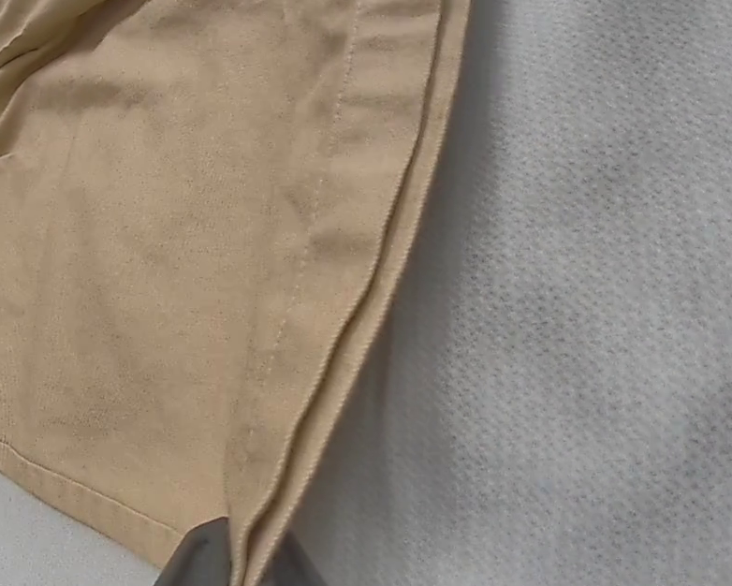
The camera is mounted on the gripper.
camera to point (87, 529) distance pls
5.1 in
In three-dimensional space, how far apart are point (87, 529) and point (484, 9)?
7.3 in
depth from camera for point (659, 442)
3.0 in
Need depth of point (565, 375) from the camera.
3.4 in
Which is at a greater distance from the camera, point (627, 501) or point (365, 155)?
Point (365, 155)
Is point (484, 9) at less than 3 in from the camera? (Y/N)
N
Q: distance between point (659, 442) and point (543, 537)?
1.0 in
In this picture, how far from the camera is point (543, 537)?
3.2 in
